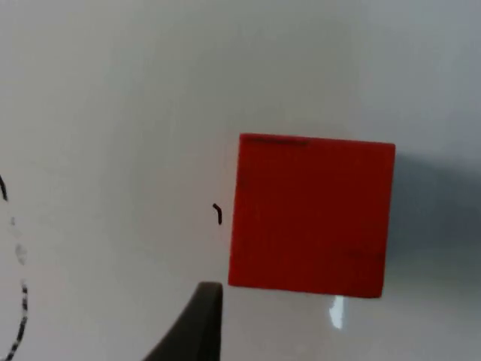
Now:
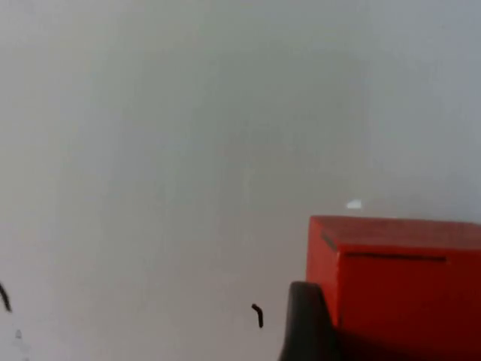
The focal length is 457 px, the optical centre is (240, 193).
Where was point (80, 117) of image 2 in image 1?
[71, 33]
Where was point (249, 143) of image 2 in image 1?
[217, 63]
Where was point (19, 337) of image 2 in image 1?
[14, 224]
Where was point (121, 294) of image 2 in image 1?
[103, 189]
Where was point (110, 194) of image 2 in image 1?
[96, 102]
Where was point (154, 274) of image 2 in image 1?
[132, 173]
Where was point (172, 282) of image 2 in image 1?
[147, 181]
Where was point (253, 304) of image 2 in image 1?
[214, 204]
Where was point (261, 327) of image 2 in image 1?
[219, 224]
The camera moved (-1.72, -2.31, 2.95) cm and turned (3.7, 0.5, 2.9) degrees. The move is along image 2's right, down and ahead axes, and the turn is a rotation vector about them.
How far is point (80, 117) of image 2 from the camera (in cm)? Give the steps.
Same point in image 1: (71, 33)
Lens distortion: small
Corrected for the turn = (71, 33) rotated by (-3.7, -0.5, -2.9) degrees = (63, 74)
Shift in y = 74 - 117 = -43 px
Pixels from centre = 74 - 193 = -119 px
Depth = (focal length * move down - pixels from centre * move ahead) / shift = (457 * (-2.31) - (-119) * 2.95) / (-43) = (-1055.67 - (-351.05)) / (-43) = -704.62 / (-43) = 16.4 cm
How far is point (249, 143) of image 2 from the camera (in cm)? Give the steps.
Same point in image 1: (217, 63)
Lens distortion: small
Corrected for the turn = (217, 63) rotated by (-3.7, -0.5, -2.9) degrees = (208, 96)
Shift in y = 96 - 143 = -47 px
Pixels from centre = 96 - 193 = -97 px
Depth = (focal length * move down - pixels from centre * move ahead) / shift = (457 * (-2.31) - (-97) * 2.95) / (-47) = (-1055.67 - (-286.15)) / (-47) = -769.52 / (-47) = 16.4 cm
